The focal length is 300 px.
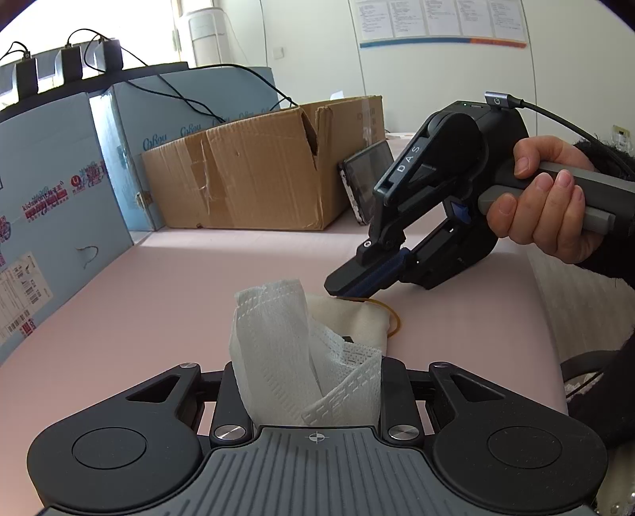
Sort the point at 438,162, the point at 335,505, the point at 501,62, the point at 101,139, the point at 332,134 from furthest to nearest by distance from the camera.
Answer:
1. the point at 501,62
2. the point at 101,139
3. the point at 332,134
4. the point at 438,162
5. the point at 335,505

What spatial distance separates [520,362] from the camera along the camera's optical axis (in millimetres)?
141

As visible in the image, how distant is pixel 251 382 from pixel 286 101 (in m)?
0.815

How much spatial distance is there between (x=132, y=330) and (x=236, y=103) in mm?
549

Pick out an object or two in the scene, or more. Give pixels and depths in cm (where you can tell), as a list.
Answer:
- blue carton [51, 222]
- shopping bag [277, 357]
- pink table [158, 285]: 29.4 cm
- phone [365, 180]: 33.0 cm
- thin yellow rubber band [399, 322]
- brown cardboard box [253, 174]: 31.8 cm

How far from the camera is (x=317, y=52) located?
5.494ft

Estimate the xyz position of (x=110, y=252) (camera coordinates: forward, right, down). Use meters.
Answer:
(0.378, -0.324, -0.035)

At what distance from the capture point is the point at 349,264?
0.198 meters

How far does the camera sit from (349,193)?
12.19 inches

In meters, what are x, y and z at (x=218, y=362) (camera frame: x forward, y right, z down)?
(0.188, -0.068, 0.060)

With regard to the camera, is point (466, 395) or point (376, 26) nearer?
point (466, 395)

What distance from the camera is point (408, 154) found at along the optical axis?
16.5 centimetres

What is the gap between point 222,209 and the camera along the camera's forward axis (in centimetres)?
37.3

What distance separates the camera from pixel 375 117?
408 millimetres

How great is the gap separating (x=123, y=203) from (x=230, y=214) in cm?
27.6

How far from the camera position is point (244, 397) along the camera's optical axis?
7.3 cm

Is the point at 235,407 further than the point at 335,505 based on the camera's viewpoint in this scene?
Yes

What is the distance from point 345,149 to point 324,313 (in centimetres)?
21.1
